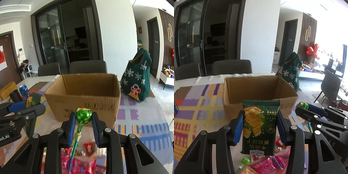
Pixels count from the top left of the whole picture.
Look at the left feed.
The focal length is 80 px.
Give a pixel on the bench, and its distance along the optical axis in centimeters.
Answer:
[142, 120], 26.3 centimeters

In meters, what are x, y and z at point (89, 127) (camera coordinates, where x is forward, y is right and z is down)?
(0.283, 0.009, 0.150)

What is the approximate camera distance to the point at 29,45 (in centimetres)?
156.1

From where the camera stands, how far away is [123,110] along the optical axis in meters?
0.33

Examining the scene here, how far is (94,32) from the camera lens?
127.4cm

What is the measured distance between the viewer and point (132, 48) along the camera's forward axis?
1.11 metres

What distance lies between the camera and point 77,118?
104 millimetres

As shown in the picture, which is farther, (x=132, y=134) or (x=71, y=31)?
(x=71, y=31)

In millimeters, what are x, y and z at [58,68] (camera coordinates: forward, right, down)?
(937, -334, -220)

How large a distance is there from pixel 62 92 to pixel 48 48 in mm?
1769

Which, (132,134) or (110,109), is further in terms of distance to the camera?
(110,109)

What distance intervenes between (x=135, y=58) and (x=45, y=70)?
3.288 ft

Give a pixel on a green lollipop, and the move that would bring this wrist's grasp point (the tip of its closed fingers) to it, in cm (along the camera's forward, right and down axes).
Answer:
(84,117), offset (-2.4, 0.0, -0.5)

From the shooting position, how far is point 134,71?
33.3cm

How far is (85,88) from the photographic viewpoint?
1.201 ft

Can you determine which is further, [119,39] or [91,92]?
[119,39]

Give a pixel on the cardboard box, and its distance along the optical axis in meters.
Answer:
[86,96], 0.205 meters

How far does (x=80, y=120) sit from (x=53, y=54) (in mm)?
1961

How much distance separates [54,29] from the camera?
1372 mm

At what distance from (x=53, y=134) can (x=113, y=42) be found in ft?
4.65
